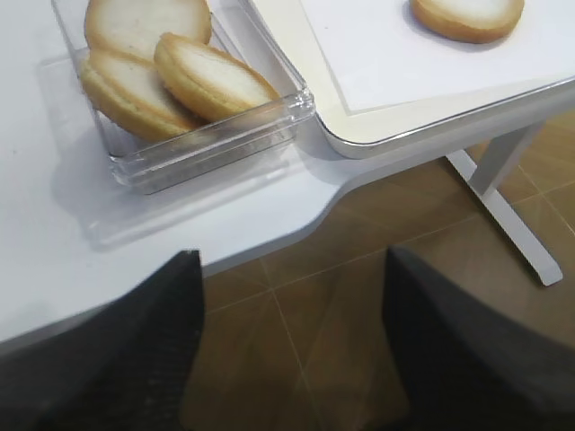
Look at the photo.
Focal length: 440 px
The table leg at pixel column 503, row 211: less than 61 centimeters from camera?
no
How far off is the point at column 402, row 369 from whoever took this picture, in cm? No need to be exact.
11 centimeters
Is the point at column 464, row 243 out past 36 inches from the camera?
yes
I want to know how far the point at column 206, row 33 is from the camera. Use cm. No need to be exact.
36 centimeters
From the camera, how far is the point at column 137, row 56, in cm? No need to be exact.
33 centimeters
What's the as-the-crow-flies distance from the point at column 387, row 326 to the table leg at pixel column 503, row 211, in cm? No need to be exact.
124 centimeters
